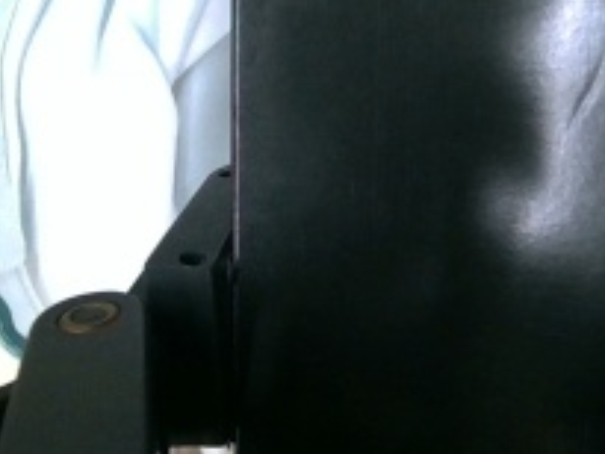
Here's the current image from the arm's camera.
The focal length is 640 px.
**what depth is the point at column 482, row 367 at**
It's roughly 7.3 centimeters from the lens.

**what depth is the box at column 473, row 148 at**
It's roughly 6.9 centimeters from the lens.

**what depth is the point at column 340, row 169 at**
It's roughly 7.2 centimeters from the lens.

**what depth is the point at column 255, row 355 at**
It's roughly 7.8 centimeters from the lens.

